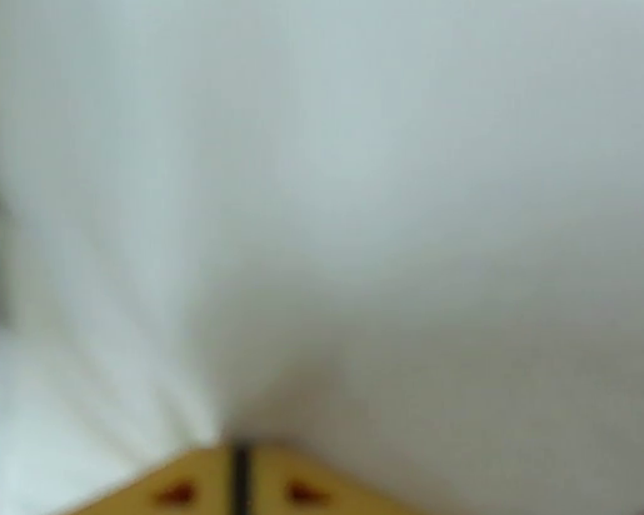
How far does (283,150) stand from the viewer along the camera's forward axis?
0.07 meters

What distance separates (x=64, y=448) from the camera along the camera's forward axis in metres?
0.11

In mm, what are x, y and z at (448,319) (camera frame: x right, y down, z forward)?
(11, 5, 71)

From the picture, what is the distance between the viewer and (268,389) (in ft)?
0.28

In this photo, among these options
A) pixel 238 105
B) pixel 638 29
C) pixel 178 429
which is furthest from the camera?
pixel 178 429

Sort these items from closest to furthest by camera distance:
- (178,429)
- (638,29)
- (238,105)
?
1. (638,29)
2. (238,105)
3. (178,429)

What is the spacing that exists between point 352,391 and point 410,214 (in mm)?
20

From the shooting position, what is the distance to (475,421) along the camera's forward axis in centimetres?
7.2

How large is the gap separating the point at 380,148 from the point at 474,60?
11 millimetres

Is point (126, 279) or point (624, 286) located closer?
point (624, 286)

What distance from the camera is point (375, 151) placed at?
7.0cm

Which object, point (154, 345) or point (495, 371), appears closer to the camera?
point (495, 371)

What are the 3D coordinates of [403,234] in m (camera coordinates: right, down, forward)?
(0.007, -0.002, 0.071)

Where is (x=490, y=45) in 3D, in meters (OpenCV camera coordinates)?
(0.013, -0.016, 0.061)

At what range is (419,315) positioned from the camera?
7.3cm

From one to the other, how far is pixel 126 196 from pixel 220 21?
0.02 meters

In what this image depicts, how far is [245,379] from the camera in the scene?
86mm

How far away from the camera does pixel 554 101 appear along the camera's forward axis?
60 mm

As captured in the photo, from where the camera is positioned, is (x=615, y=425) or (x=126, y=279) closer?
(x=615, y=425)

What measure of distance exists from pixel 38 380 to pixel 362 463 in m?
0.05

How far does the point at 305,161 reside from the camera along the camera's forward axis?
0.242 feet
